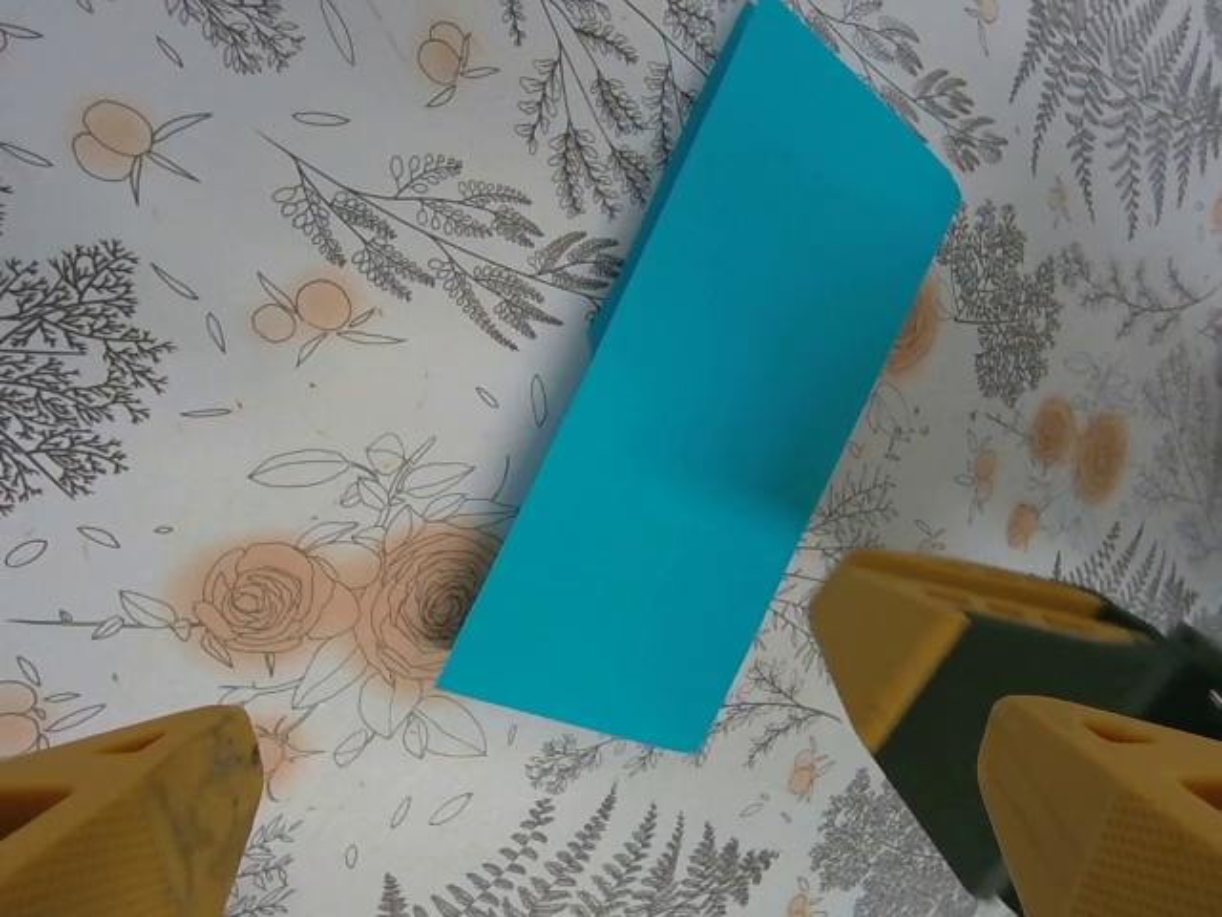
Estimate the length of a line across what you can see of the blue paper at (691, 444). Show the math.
Physical span ~ 19.6 cm
Edge pixels: (563, 719), (860, 84)
Span in pixels = sqrt((860 - 563)**2 + (719 - 84)**2) = 701 px
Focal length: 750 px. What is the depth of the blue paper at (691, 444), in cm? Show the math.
Distance = focal length * physical span / span in pixels = 750 * 19.6 / 701 = 21.0 cm
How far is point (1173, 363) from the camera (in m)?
0.339
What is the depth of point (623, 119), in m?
0.191
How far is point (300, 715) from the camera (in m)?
0.177
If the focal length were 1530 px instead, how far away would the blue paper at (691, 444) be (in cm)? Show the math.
Distance = focal length * physical span / span in pixels = 1530 * 19.6 / 701 = 42.8 cm
